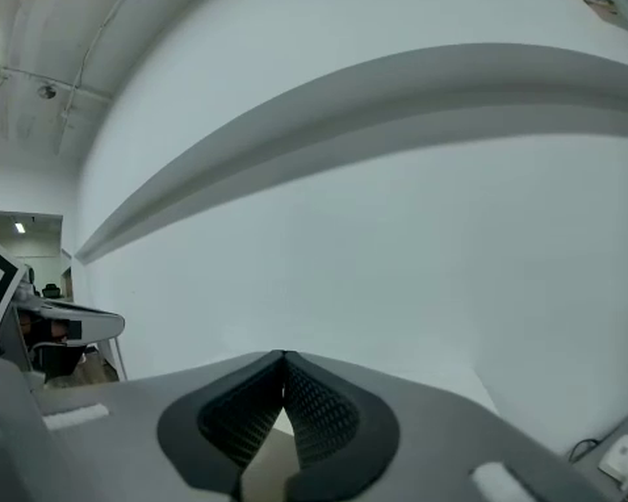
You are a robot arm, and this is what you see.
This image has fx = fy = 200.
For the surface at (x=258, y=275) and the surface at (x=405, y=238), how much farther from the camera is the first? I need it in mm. ~153mm
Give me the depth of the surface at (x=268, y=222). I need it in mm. ~611mm
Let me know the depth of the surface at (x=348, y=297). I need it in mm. ~516mm
